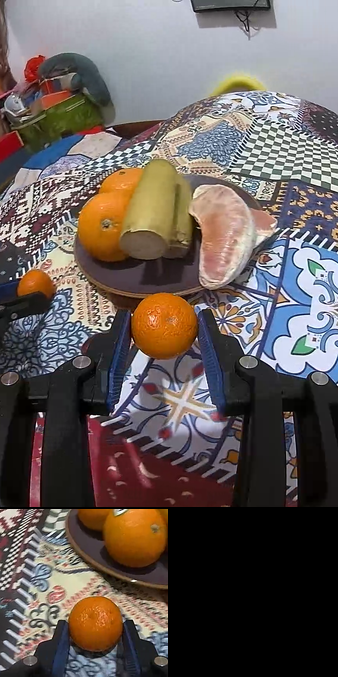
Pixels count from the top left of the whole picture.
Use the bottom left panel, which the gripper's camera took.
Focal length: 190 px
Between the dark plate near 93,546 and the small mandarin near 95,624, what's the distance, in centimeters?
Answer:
9.7 cm
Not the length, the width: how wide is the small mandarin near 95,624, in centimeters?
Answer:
3.5 cm
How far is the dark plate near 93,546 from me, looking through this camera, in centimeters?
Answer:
18.8 cm
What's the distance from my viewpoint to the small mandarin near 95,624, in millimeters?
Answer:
111 mm
